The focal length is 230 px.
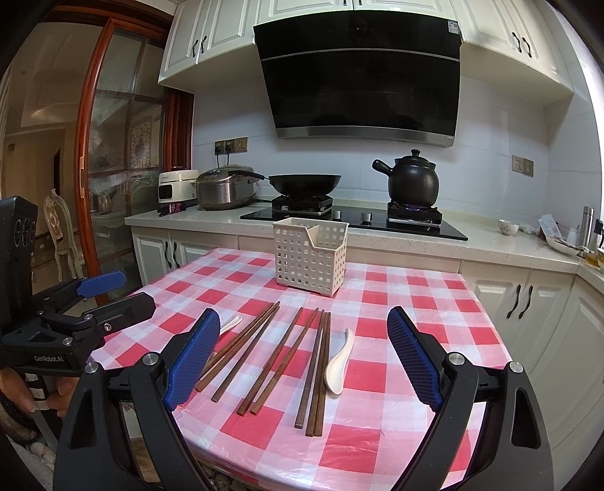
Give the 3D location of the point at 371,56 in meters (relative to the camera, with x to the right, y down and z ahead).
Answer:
(0.286, -0.816, 0.697)

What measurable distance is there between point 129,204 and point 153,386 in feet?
5.24

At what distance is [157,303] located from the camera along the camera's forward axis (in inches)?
16.95

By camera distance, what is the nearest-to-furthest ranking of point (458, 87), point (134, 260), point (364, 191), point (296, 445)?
point (296, 445) < point (458, 87) < point (364, 191) < point (134, 260)

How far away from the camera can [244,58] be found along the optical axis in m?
0.89

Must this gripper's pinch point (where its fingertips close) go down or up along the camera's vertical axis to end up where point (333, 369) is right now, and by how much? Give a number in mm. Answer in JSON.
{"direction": "down", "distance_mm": 118}

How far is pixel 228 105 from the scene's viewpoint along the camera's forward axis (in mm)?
1254

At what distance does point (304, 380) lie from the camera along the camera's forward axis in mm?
272

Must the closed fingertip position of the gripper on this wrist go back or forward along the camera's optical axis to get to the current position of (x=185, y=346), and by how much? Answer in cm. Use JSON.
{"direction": "back", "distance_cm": 4.8}

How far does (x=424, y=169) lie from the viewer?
74.1 centimetres

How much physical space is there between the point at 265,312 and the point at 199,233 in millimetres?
573

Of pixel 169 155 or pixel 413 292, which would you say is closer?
pixel 413 292

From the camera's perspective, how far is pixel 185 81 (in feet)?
3.45

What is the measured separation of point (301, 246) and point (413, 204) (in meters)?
0.54

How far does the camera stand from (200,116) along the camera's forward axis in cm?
134.2

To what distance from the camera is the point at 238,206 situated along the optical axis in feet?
3.67

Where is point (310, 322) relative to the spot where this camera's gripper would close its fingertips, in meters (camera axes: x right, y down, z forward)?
(0.011, 0.092, 0.268)

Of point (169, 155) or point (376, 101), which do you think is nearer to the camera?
point (376, 101)

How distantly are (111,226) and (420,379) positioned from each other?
1612 millimetres

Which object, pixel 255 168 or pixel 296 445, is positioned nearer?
pixel 296 445

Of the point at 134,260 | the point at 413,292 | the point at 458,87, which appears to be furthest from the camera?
the point at 134,260

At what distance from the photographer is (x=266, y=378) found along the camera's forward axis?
273 millimetres

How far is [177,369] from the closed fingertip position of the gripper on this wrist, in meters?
0.08

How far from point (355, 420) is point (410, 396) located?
0.08 metres

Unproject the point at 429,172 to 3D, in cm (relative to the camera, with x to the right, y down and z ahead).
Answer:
(46.8, -28.8, 73.9)

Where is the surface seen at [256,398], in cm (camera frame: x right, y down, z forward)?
(-5.7, 18.1, 24.0)

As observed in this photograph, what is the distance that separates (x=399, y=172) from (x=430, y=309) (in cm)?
56.3
